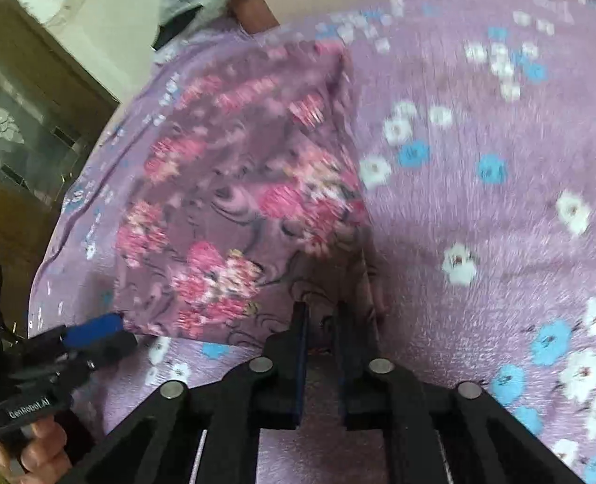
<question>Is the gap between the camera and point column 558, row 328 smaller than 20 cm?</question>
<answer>Yep.</answer>
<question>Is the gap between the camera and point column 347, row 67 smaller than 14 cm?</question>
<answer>Nope.</answer>
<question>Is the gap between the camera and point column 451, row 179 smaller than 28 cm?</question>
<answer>Yep.</answer>
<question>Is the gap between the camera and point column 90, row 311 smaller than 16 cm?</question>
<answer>Nope.</answer>
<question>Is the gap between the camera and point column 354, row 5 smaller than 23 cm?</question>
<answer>Nope.</answer>
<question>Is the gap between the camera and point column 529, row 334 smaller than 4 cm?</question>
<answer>Nope.</answer>
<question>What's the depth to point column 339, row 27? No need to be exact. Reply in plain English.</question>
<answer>Relative to the camera, point column 339, row 27 sits at a depth of 31 cm.</answer>
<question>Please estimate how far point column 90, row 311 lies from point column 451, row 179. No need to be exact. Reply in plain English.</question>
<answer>The estimated distance from point column 451, row 179 to point column 90, row 311 is 37 cm.</answer>
